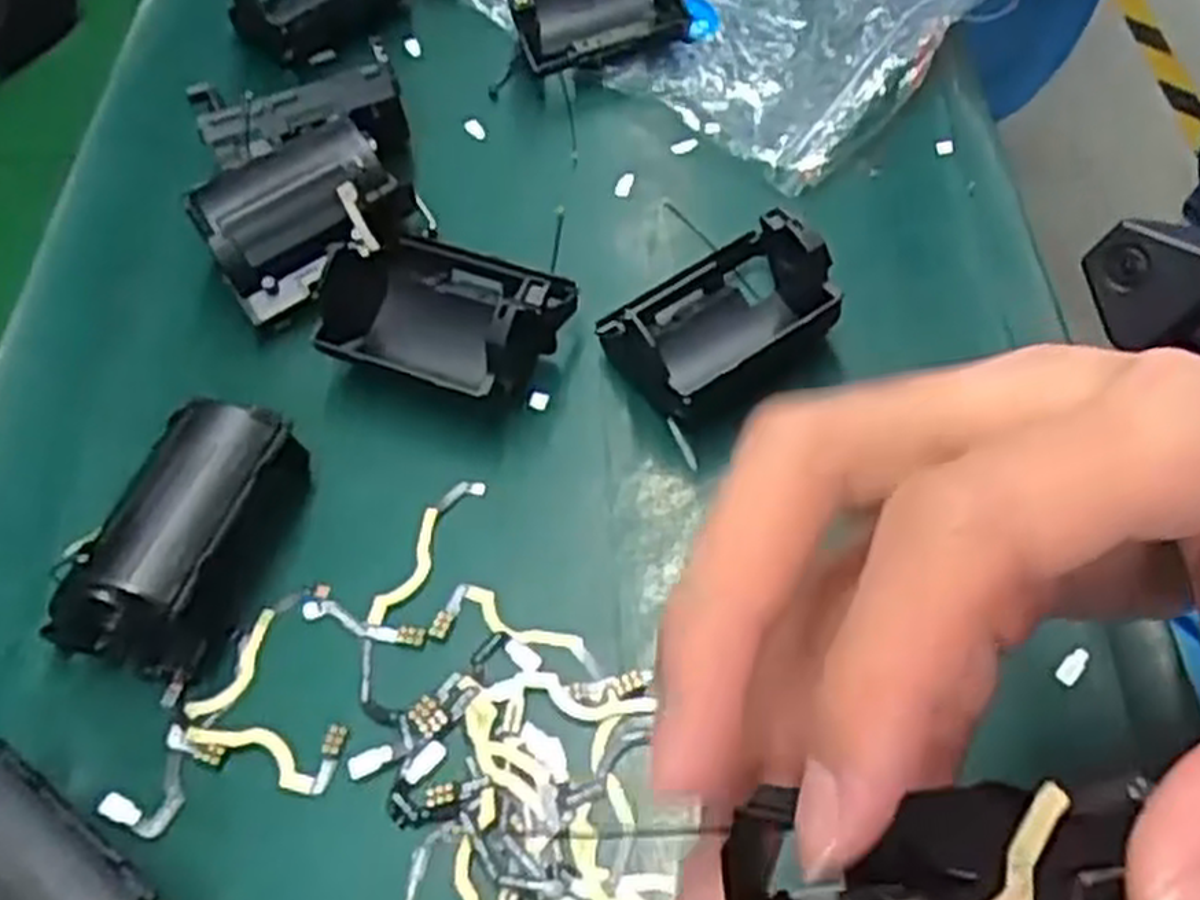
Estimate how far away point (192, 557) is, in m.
0.281
